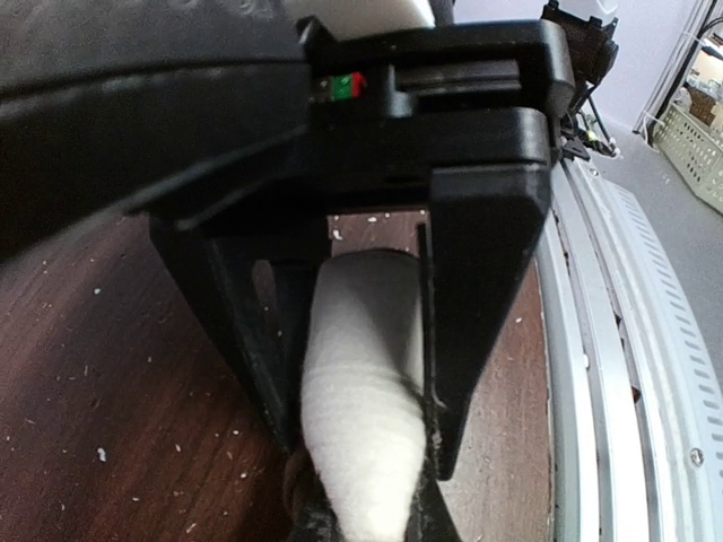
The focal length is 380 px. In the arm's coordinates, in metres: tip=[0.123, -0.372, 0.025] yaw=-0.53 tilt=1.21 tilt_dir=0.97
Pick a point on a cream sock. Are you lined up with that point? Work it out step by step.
Cream sock: at (364, 396)
Where the gripper would land if it went straight down: (375, 475)
Error right in the image: about -0.008 m
Error up in the image: about 0.010 m
Image right, in the arm's axes = (cos(yaw), sin(yaw)) = (cos(-0.53), sin(-0.53)) = (0.863, -0.506)
Image up, in the arm's axes = (-sin(yaw), cos(yaw)) = (0.506, 0.863)
Move = error right * image right + error up * image up = -0.008 * (0.863, -0.506) + 0.010 * (0.506, 0.863) = (-0.002, 0.013) m
New position = tip + move = (0.123, -0.372) + (-0.002, 0.013) = (0.121, -0.359) m
Length of the move = sqrt((-0.002)^2 + 0.013^2) = 0.013 m
Lined up (within 0.02 m)? 0.013 < 0.02, so yes
